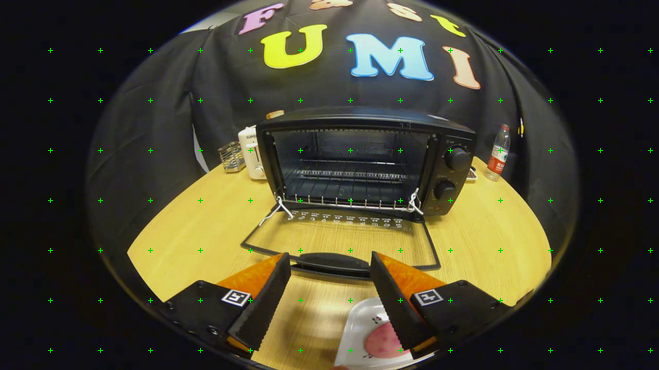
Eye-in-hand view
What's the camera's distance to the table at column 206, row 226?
238 millimetres.
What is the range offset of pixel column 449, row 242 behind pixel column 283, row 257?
86 millimetres.
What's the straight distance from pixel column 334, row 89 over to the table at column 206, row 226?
673 millimetres.
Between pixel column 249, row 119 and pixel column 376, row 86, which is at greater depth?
Pixel column 249, row 119.
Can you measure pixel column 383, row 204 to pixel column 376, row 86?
580 millimetres.
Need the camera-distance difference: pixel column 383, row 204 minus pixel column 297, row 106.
-365 millimetres.
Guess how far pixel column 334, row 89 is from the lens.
555 millimetres.
